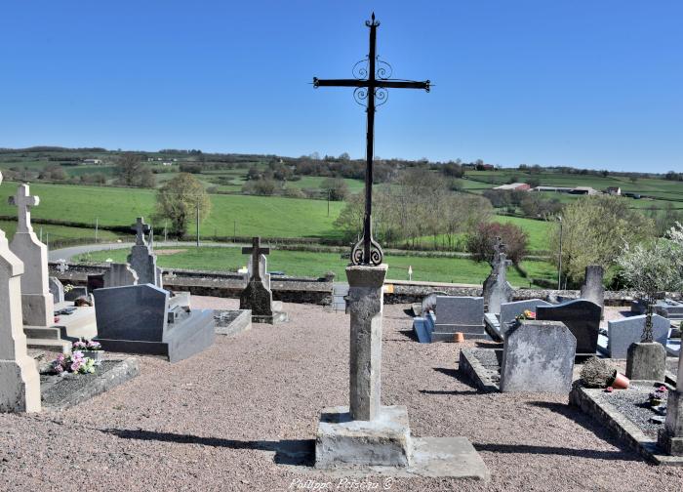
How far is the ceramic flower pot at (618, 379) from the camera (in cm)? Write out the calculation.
Opposite edges: (606, 387), (629, 387)
True span ≈ 35.5 cm
Span in pixels = 629 − 606 = 23 px
Focal length ≈ 570 px
Distance = focal length × true span ÷ span in pixels = 570 × 35.5 ÷ 23 = 879.8 cm
